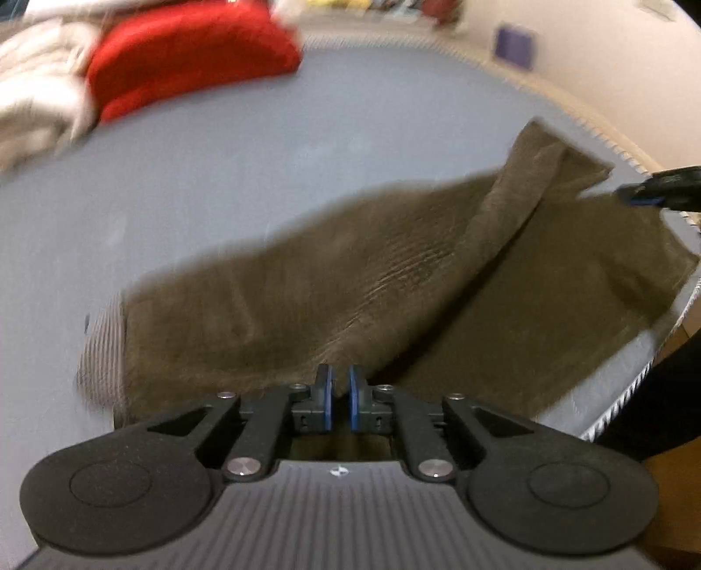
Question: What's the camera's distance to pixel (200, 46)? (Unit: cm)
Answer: 57.7

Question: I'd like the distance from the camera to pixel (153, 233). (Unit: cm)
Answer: 38.0

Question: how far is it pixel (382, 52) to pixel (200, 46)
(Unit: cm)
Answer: 87.6

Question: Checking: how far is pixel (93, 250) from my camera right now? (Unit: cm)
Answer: 35.9

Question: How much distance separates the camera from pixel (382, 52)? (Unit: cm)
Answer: 113.3

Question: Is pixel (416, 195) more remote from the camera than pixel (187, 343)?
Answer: Yep.

